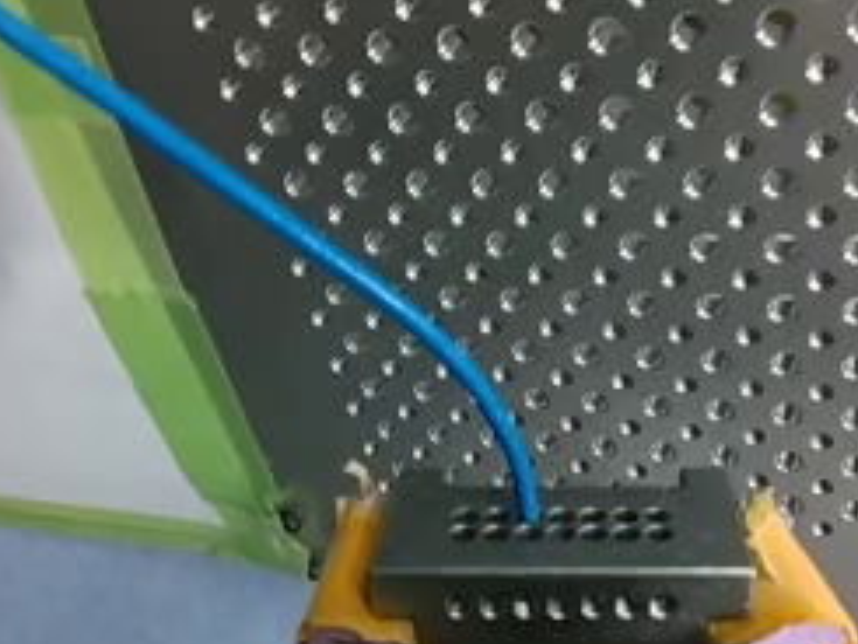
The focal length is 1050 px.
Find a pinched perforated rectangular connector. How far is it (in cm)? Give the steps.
Pixel: (618, 575)
Endpoints: (376, 558), (751, 558)
Size in the image = 751 − 376 = 375 px
Physical size ≈ 4.4 cm
Depth = focal length × physical size ÷ size in the image = 1050 × 4.4 ÷ 375 = 12.3 cm
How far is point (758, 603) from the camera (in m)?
0.125
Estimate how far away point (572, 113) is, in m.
0.272
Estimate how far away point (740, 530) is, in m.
0.129
